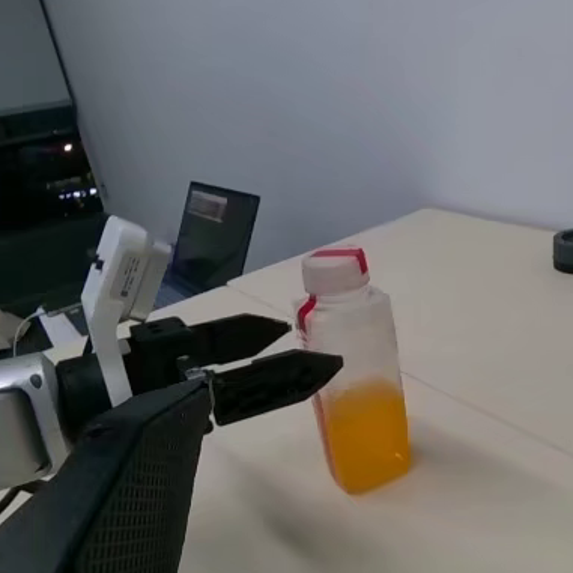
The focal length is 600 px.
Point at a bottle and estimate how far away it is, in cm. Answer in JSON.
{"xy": [345, 318], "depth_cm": 33.7}
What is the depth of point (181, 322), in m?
0.32
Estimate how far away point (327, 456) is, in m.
0.39
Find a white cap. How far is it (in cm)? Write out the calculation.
Location: (337, 269)
Edge pixels: (302, 275), (366, 266)
Size in the image = sqrt((366 - 302)^2 + (275 - 266)^2) = 65 px
Physical size ≈ 3.7 cm
Depth = focal length * physical size / size in the image = 600 * 3.7 / 65 = 34.2 cm
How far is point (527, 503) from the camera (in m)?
0.36
